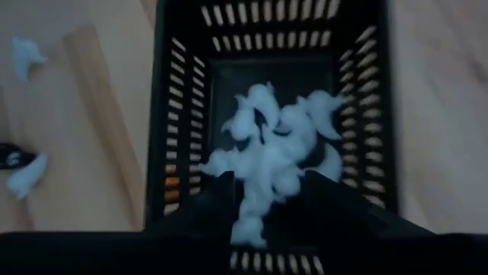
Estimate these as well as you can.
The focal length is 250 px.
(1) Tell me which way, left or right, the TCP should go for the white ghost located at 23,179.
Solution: Left.
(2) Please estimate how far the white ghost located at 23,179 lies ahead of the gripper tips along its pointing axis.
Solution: 6.0 cm.
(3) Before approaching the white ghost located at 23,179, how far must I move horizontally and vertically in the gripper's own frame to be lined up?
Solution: Left 17.0 cm and down 3.5 cm.
